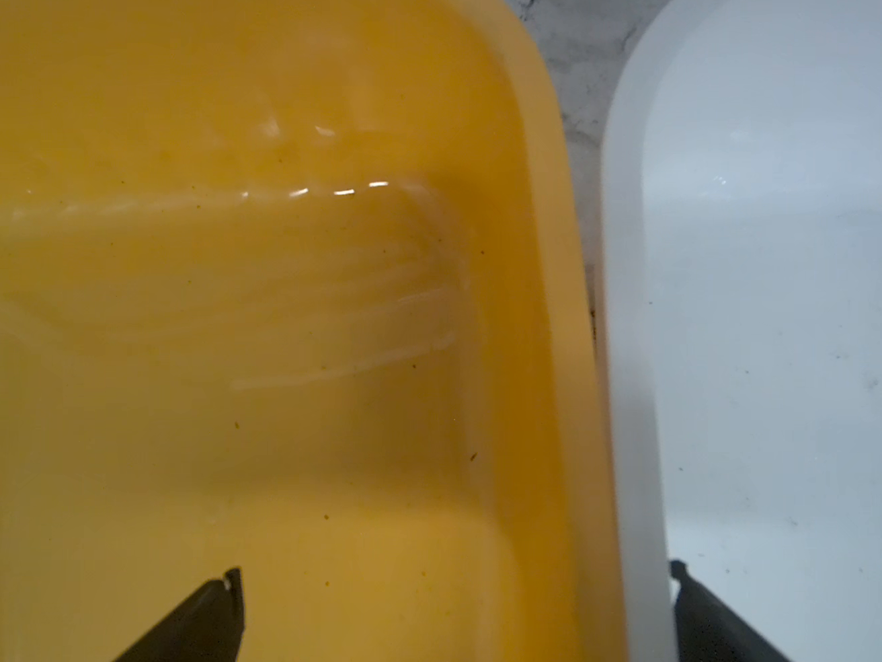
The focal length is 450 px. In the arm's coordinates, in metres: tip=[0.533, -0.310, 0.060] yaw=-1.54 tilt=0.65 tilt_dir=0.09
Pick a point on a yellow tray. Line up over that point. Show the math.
Yellow tray: at (188, 317)
Going straight down, the gripper lands at: (448, 550)
Error right in the picture ≈ -0.088 m
Error up in the picture ≈ 0.069 m
Picture right, in the arm's axes = (cos(yaw), sin(yaw)) = (cos(-1.54), sin(-1.54)) = (0.031, -1.000)
Picture up, in the arm's axes = (-sin(yaw), cos(yaw)) = (1.000, 0.031)
Move = error right × picture right + error up × picture up = -0.088 × (0.031, -1.000) + 0.069 × (1.000, 0.031) = (0.066, 0.090) m
Target = tip + move = (0.533, -0.310) + (0.066, 0.090) = (0.599, -0.220) m
Length of the move = √(0.066² + 0.090²) = 0.112 m
Lined up before the move (within 0.02 m)? 0.112 ≥ 0.02, so no
